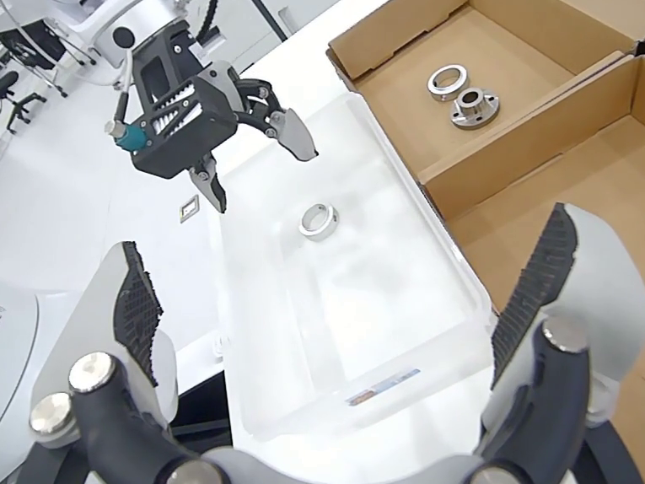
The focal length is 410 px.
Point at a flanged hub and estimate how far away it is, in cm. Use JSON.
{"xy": [475, 108], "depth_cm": 44.8}
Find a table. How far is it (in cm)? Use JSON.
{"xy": [290, 64], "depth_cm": 74.6}
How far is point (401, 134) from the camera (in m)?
0.505
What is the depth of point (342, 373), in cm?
38.1
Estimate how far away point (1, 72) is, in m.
4.493
